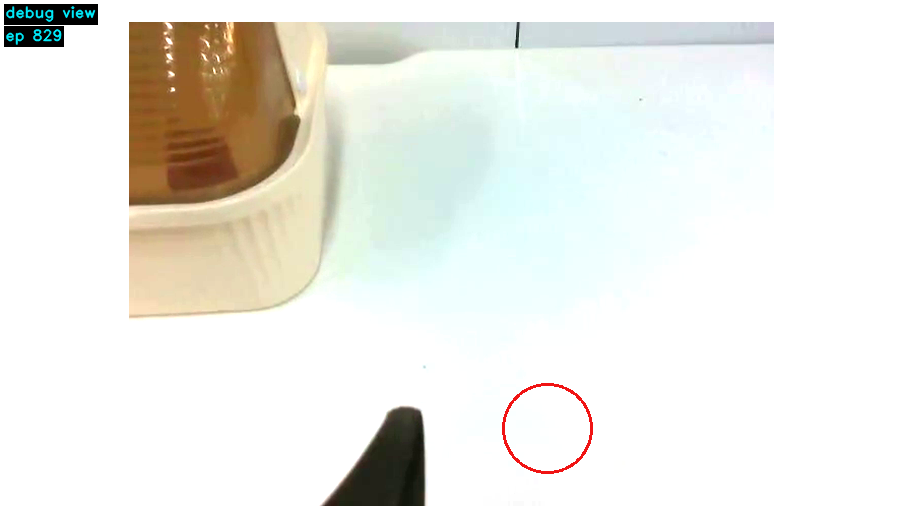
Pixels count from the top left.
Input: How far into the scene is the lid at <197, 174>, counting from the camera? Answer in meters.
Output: Estimated at 0.393 metres.
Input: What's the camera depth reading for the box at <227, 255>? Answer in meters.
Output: Roughly 0.436 metres from the viewpoint.
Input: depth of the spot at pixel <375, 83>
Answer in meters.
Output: About 0.713 metres from the camera.
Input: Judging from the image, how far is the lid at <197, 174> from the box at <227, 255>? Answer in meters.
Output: approx 0.066 metres
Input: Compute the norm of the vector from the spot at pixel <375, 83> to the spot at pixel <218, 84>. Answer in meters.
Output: Around 0.340 metres.
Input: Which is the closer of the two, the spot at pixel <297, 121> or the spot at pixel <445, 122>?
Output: The spot at pixel <297, 121> is closest.
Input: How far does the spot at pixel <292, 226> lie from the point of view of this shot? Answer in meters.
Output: I'd say 0.448 metres.
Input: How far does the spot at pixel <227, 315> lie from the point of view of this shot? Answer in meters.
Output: About 0.491 metres.
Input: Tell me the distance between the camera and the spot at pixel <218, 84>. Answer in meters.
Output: Close to 0.391 metres.
